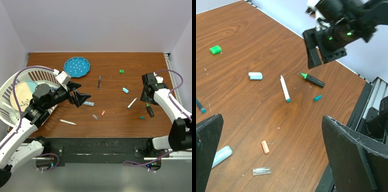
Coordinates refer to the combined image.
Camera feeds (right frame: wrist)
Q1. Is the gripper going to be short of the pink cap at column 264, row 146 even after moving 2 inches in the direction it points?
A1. Yes

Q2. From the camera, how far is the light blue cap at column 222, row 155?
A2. Estimated at 15.1 inches.

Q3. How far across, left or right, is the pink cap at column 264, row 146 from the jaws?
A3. About 1.2 inches left, I think.

